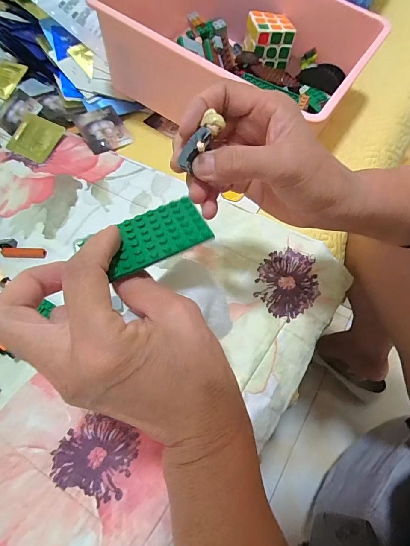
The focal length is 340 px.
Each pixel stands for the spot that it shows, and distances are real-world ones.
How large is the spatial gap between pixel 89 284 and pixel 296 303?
24.6cm

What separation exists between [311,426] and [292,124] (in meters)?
0.664

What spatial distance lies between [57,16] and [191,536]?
0.600 m

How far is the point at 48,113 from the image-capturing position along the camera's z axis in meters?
0.476

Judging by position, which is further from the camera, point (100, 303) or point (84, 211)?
point (84, 211)

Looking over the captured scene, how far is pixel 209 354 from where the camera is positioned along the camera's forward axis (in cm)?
17.3

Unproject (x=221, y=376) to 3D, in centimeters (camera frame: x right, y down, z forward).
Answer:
(0.9, 5.3, 17.1)

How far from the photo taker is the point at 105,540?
0.825ft

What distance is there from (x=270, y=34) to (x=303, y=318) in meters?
0.377

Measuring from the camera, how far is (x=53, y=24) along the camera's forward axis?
485mm

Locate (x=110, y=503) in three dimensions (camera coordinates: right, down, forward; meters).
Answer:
(-0.075, 0.182, 0.264)

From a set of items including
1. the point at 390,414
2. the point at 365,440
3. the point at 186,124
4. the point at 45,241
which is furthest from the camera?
the point at 390,414

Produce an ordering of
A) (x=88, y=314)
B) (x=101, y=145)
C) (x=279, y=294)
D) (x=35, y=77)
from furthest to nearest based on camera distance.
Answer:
(x=35, y=77) → (x=101, y=145) → (x=279, y=294) → (x=88, y=314)

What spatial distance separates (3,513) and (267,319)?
27.5 centimetres

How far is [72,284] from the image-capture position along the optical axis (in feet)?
0.513

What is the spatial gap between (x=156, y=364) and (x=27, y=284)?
0.082 meters

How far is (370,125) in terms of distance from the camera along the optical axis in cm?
49.0

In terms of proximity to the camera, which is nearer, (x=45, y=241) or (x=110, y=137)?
(x=45, y=241)

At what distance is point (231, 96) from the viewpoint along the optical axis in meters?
0.232

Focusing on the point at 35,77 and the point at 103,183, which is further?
the point at 35,77

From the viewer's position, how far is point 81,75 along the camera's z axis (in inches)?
18.83

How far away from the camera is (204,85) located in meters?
0.383

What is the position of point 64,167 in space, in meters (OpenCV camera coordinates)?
(-0.181, -0.135, 0.448)
